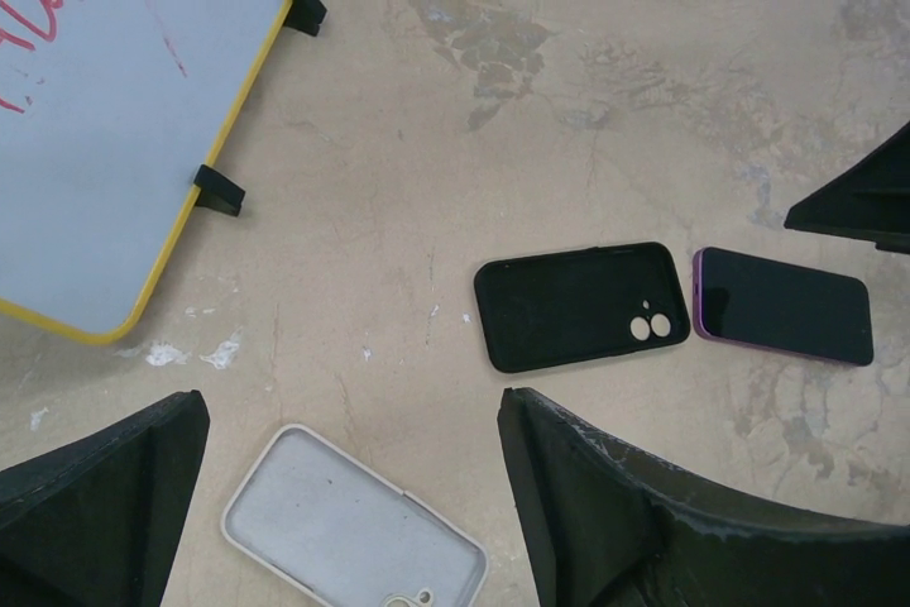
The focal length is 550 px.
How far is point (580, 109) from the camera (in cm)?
41.6
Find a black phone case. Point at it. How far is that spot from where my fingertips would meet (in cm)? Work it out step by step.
Where the fingertips would meet: pixel (354, 400), depth ~ 14.8 cm
Black phone case: pixel (559, 300), depth ~ 37.4 cm
Forward = object depth - fingertip depth = 37.4 - 14.8 = 22.6 cm
Right of the fingertips ~ 12.9 cm
Down from the fingertips ~ -3.1 cm
Straight-line distance = sqrt(forward**2 + right**2 + down**2) = sqrt(22.6**2 + 12.9**2 + (-3.1)**2) = 26.2 cm
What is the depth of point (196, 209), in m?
0.343
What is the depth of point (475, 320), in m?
0.363
